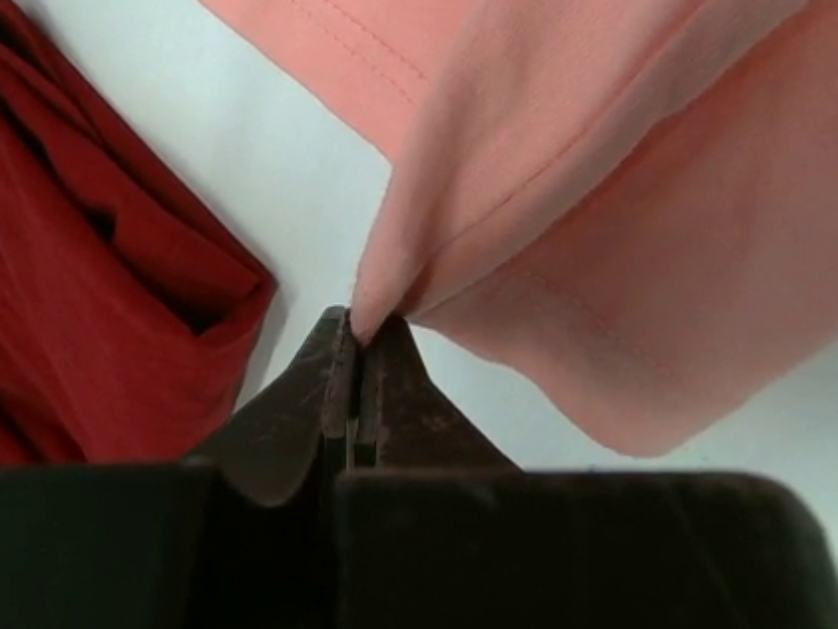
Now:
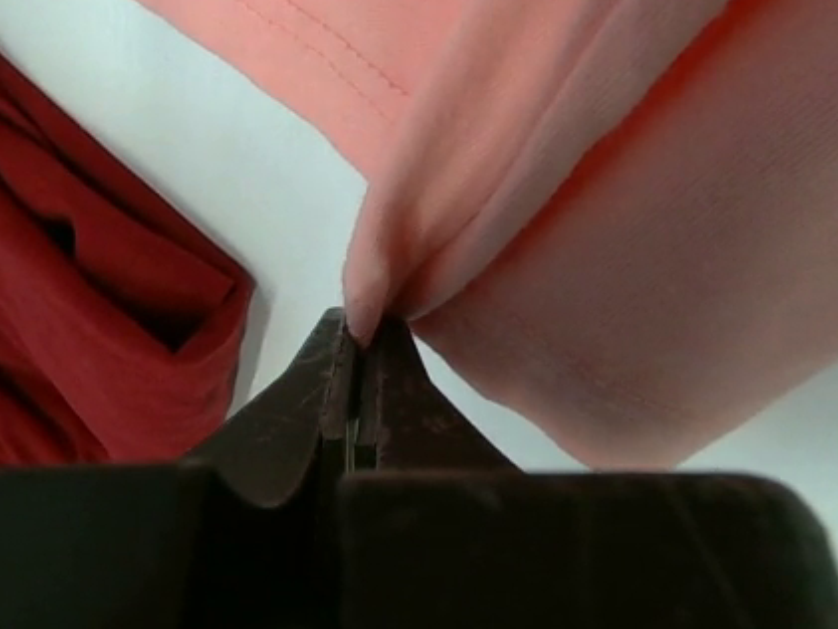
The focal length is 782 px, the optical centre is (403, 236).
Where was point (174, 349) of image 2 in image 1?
[198, 333]
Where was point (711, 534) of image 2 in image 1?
on the gripper
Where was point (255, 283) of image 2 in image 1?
[278, 284]
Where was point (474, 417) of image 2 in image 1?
[473, 411]
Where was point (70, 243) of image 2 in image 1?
[110, 231]
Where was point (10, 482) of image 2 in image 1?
on the gripper
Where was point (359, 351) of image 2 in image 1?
on the gripper
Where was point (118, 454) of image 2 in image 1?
[114, 455]
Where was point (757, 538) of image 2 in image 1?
on the gripper
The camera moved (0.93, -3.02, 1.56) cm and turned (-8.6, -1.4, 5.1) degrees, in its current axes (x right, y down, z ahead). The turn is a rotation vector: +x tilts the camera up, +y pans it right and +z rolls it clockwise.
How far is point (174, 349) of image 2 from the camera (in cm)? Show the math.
Match in image 1: (198, 333)
Lens distortion: small
With the camera's turn undone = (198, 333) rotated by (8.6, 1.4, -5.1) degrees = (224, 232)
Shift in y = 232 − 349 = -117 px
Pixels from centre = 232 − 236 = -4 px
Depth = (focal length × move down − pixels from centre × move ahead) ÷ shift = (782 × (-3.02) − (-4) × 1.56) ÷ (-117) = (-2361.64 − (-6.24)) ÷ (-117) = -2355.4 ÷ (-117) = 20.1 cm
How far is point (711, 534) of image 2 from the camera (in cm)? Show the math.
Match in image 1: it moves with the camera, so can't triangulate
Depth ≈ 3.1 cm
